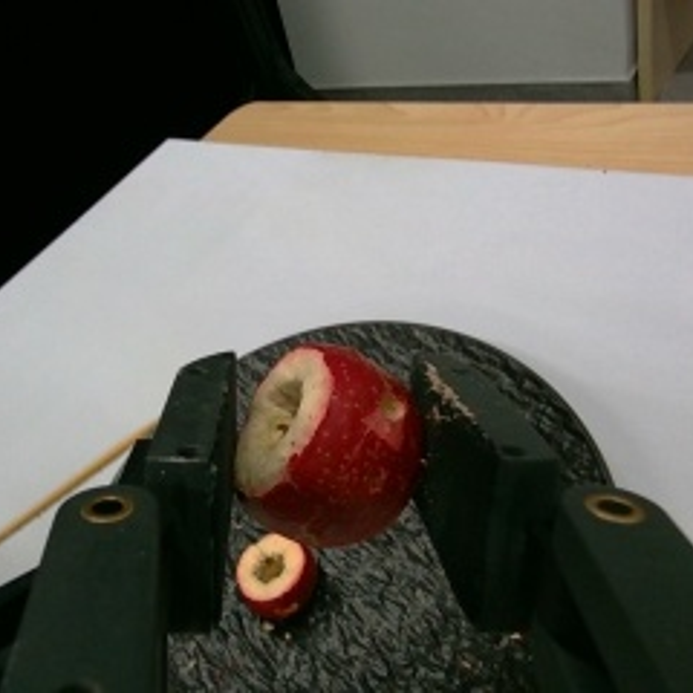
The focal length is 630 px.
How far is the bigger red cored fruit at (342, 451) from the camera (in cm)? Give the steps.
Actual size ≈ 2.6 cm
Endpoints: (248, 418), (414, 477)
Size in pixels = √((414 − 248)² + (477 − 418)²) = 176 px
Depth = focal length × actual size ÷ size in pixels = 630 × 2.6 ÷ 176 = 9.3 cm
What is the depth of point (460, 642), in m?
0.200
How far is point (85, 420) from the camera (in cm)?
37.3
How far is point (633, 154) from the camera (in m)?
0.356
